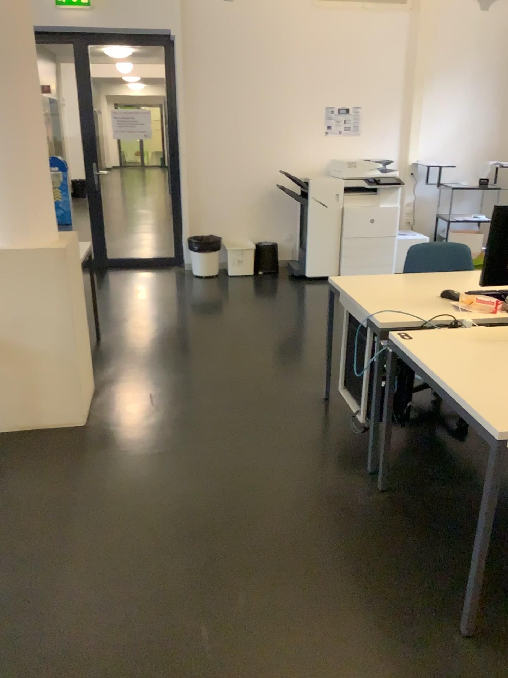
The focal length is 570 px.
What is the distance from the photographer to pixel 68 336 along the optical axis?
2844 mm

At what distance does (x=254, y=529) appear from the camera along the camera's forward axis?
2.22m

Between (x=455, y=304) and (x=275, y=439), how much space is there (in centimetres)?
109

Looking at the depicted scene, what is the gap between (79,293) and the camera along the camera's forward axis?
2.82 meters

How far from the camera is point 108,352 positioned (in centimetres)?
395

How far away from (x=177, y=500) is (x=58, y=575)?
563 millimetres

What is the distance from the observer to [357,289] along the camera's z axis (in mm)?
2814

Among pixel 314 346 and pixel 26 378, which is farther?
pixel 314 346

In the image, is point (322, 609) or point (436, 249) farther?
point (436, 249)

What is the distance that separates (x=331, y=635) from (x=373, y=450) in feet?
2.86

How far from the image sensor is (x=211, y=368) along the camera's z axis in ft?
12.2

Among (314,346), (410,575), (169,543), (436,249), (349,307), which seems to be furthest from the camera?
(314,346)

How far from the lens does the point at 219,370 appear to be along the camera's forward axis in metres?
3.68

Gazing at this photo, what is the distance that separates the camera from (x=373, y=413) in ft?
8.09

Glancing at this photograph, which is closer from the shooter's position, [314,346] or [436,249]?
[436,249]

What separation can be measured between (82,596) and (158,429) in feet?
3.71

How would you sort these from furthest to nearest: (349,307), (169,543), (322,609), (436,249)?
(436,249)
(349,307)
(169,543)
(322,609)

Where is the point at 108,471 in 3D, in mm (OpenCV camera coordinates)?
(-663, 641, 2598)

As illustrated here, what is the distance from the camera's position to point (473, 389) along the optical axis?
1727 millimetres

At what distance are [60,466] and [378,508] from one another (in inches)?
57.0

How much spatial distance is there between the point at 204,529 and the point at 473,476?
3.99 feet

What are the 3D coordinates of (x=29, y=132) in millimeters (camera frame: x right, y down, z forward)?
(-1028, -914, 2600)

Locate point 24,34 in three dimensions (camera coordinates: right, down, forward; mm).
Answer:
(-1031, -1335, 2547)
